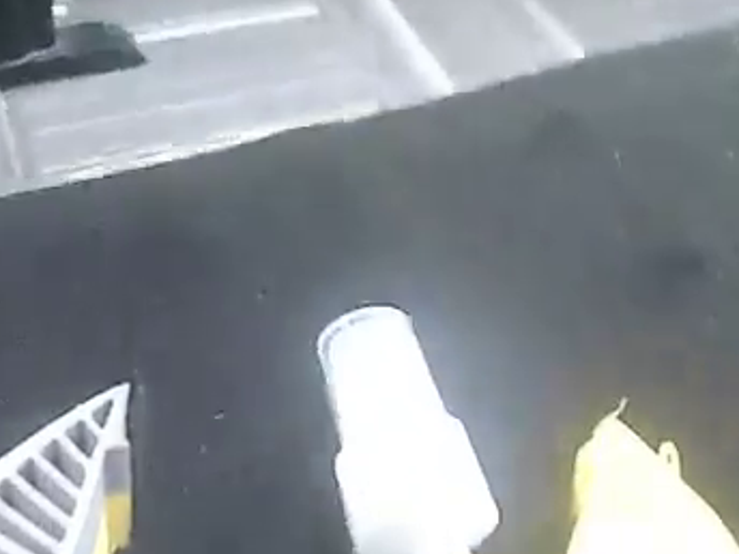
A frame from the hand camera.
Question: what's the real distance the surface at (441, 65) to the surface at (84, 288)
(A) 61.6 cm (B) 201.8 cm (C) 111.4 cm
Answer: (C) 111.4 cm

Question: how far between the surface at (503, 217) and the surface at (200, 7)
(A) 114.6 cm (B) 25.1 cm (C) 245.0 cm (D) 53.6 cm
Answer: (A) 114.6 cm

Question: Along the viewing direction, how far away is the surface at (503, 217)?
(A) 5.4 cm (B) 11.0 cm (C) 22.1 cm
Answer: (C) 22.1 cm

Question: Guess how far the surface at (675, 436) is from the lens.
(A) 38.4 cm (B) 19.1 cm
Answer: (B) 19.1 cm

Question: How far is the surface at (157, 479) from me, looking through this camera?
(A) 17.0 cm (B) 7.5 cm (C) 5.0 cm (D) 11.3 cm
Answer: (A) 17.0 cm

